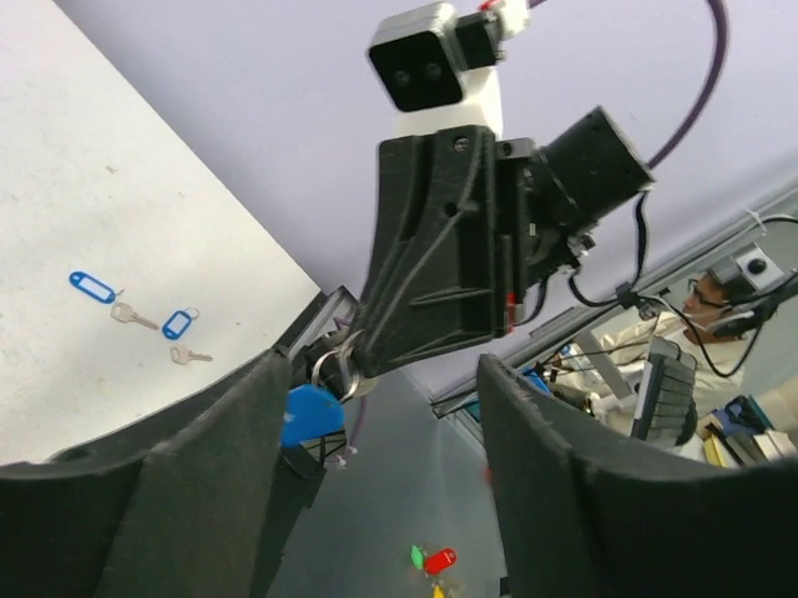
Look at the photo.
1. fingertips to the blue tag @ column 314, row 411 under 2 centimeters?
No
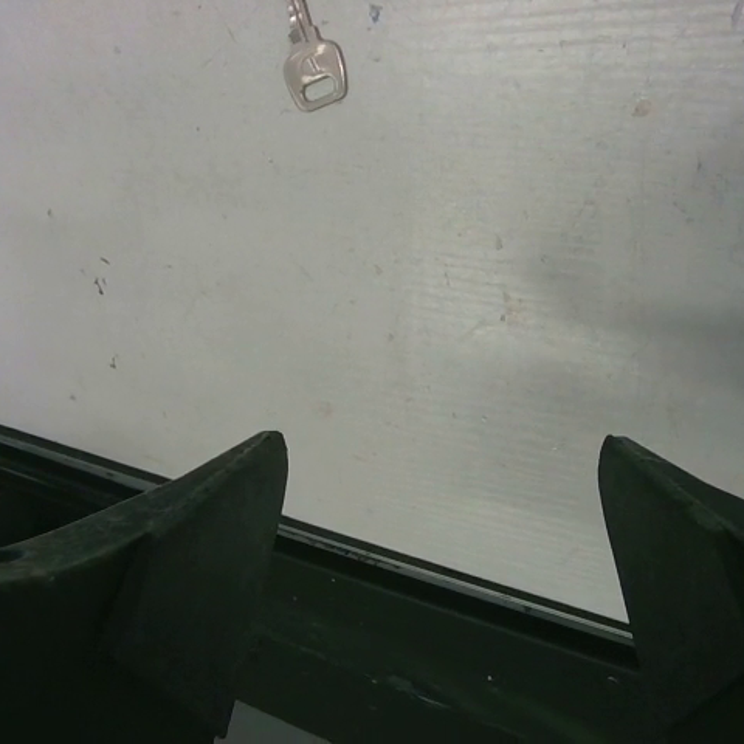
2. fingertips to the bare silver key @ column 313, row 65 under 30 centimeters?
Yes
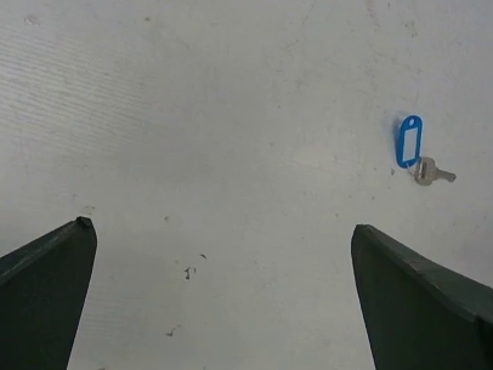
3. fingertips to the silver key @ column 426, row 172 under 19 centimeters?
No
